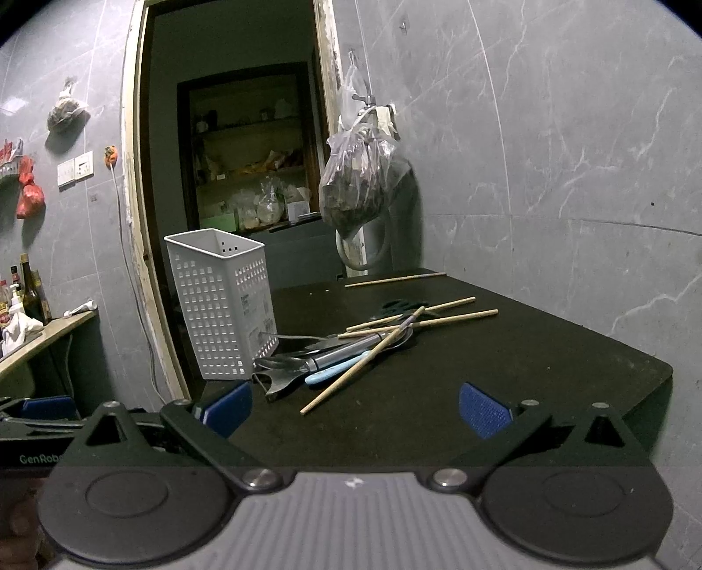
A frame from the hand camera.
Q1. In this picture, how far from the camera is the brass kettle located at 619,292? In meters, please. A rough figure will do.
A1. not in the image

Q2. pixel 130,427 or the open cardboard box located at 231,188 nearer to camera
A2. not in the image

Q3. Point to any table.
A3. 527,373

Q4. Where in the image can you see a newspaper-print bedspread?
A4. newspaper-print bedspread not visible

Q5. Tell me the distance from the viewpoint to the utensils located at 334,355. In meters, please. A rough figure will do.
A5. 0.36

